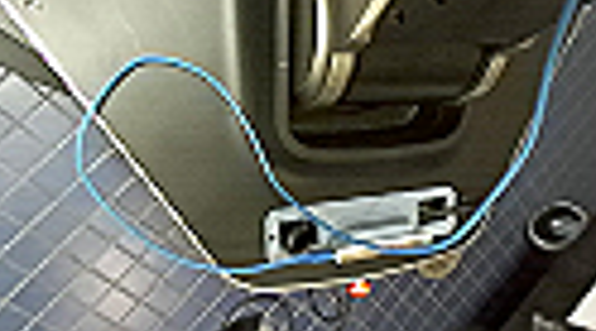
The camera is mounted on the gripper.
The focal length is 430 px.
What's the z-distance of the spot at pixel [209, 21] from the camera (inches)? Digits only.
14.0

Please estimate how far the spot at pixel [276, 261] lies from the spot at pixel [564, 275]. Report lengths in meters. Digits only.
0.732

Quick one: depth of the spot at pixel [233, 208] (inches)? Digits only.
14.8

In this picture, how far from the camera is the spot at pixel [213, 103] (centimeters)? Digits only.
36.0

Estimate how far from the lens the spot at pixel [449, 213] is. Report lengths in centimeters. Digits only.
46.3

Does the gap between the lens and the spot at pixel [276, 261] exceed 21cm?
Yep

